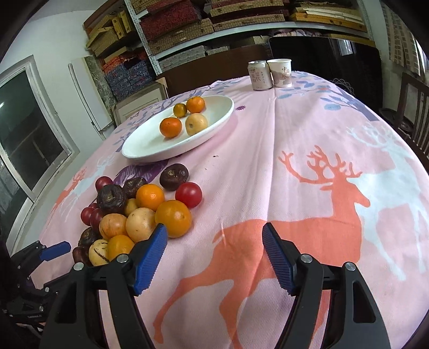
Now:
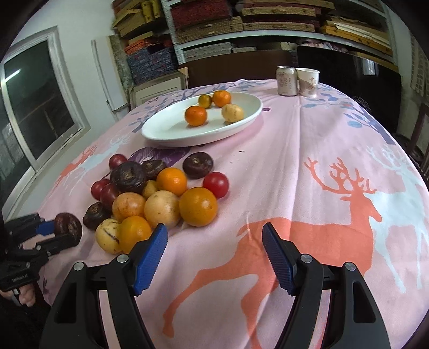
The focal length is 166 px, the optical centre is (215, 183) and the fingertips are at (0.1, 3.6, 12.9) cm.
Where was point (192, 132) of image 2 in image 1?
[168, 145]
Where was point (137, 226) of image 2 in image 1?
[121, 244]
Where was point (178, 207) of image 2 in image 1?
[154, 223]
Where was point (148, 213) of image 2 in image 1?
[129, 231]
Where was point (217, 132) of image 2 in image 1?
[190, 140]
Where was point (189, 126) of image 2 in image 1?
[165, 138]
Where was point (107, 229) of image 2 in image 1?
[97, 250]
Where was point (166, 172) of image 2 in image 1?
[144, 189]
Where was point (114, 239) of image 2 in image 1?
[104, 259]
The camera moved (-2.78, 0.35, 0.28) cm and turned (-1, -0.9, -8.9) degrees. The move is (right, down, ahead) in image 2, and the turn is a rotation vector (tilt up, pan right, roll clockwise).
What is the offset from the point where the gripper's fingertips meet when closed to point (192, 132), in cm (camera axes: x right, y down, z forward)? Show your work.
In image 1: (168, 145)
Lens distortion: small
With the camera's turn undone = (168, 145) rotated by (1, 0.9, 8.9) degrees = (177, 135)
Disparity in x = 177 - 192 = -15 px
Pixels from centre = 177 - 215 = -38 px
Depth = (focal length · move right - pixels from centre · move ahead) / disparity = (166 · (-2.78) - (-38) · 0.28) / (-15) = (-461.48 - (-10.64)) / (-15) = -450.84 / (-15) = 30.1 cm
Right of the camera ≈ -4.5 cm
Down from the camera ≈ -9.5 cm
Offset = (right, down, depth) - fingertips = (-4.5, -9.5, 30.1) - (0.1, 3.6, 12.9) = (-4.6, -13.1, 17.2) cm
Between the fingers? no
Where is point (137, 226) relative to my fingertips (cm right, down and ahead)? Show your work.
In image 1: (121, 244)
Lens distortion: too large to triangulate
Depth by eye ≈ 14.1 cm
Right of the camera ≈ -7.5 cm
Down from the camera ≈ 4.2 cm
Offset = (right, down, depth) - fingertips = (-7.5, 4.2, 14.1) - (0.1, 3.6, 12.9) = (-7.6, 0.6, 1.2) cm
Between the fingers? no
